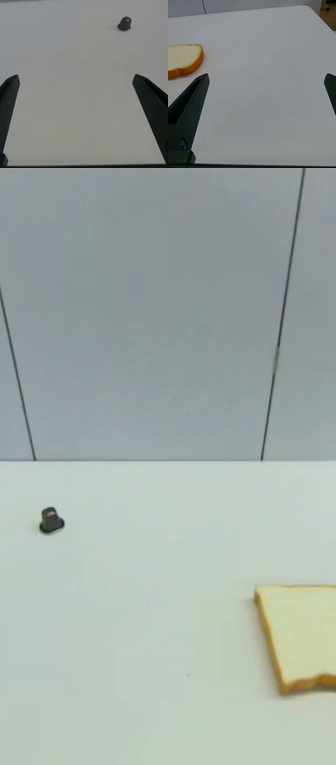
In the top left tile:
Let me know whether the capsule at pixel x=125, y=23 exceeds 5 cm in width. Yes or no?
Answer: No
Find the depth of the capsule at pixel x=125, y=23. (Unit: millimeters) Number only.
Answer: 396
